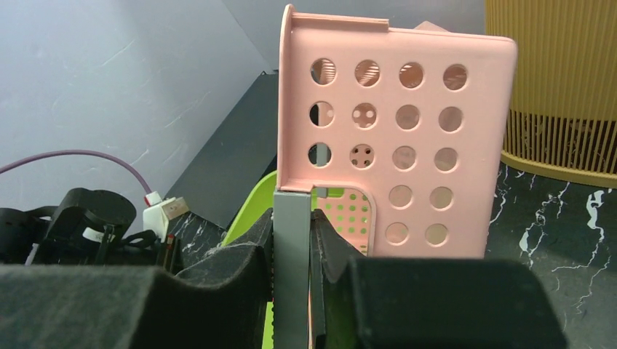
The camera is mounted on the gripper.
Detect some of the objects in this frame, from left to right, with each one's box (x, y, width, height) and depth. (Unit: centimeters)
green plastic basket: [222, 171, 123, 178], 55.1 cm
pink perforated plastic basket: [277, 5, 240, 252], 11.8 cm
gold ribbed bin: [486, 0, 131, 188], 33.9 cm

